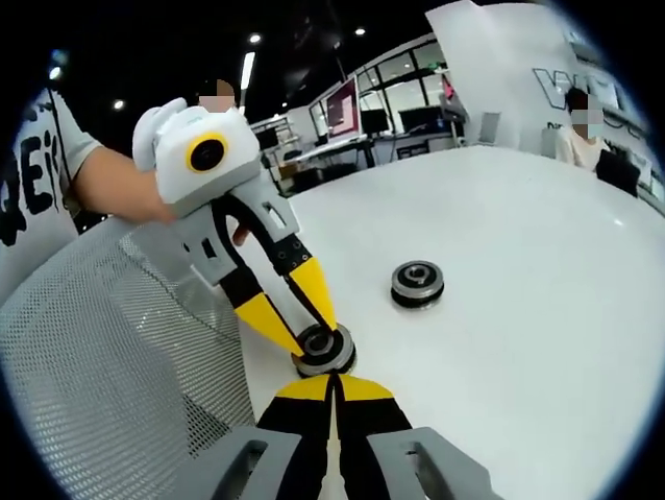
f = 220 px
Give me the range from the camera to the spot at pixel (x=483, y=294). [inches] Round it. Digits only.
6
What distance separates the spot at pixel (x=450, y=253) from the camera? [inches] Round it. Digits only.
8
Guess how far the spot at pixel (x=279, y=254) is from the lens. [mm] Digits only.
138
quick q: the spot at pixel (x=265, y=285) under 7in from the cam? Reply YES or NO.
NO
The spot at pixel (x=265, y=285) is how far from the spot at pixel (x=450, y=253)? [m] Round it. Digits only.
0.21
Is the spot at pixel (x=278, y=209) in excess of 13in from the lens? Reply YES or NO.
NO
